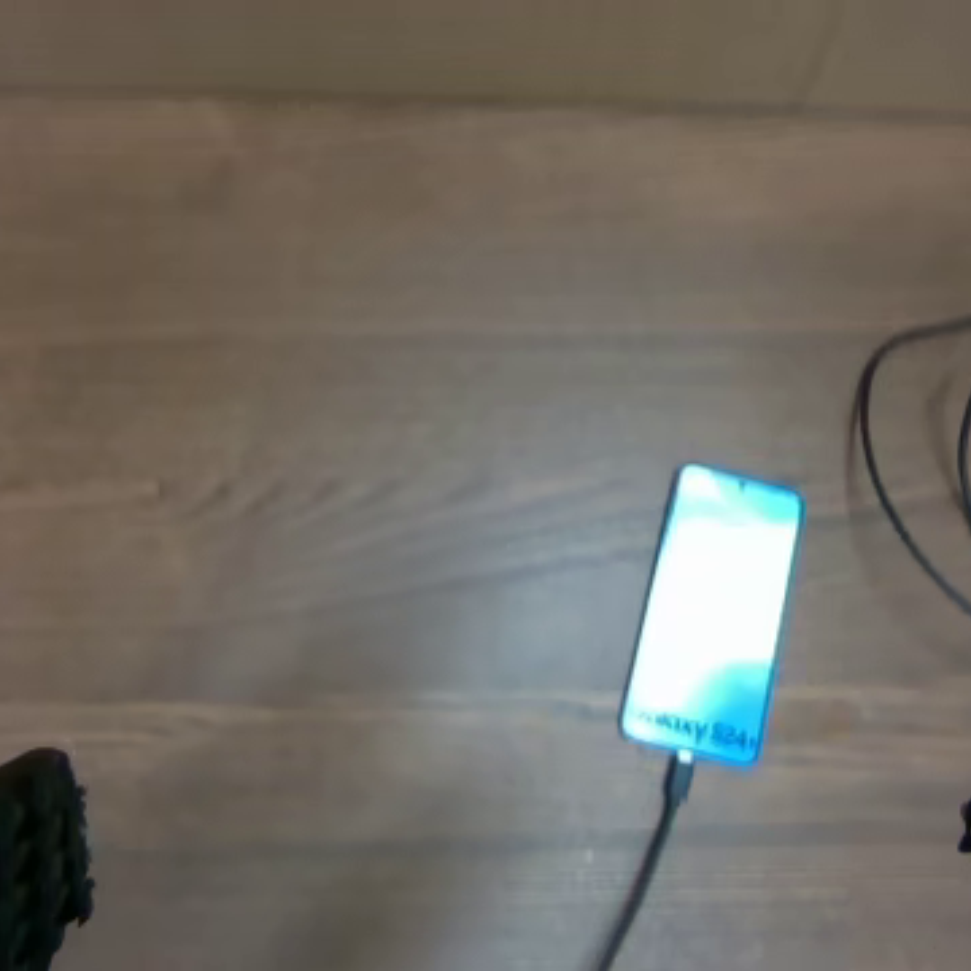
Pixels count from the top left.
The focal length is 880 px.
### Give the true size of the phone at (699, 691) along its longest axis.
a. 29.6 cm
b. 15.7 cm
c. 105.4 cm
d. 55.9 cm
b.

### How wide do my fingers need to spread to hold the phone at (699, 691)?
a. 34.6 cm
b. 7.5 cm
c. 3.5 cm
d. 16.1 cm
b.

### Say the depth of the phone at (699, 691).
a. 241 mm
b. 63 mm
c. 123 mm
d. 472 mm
d.

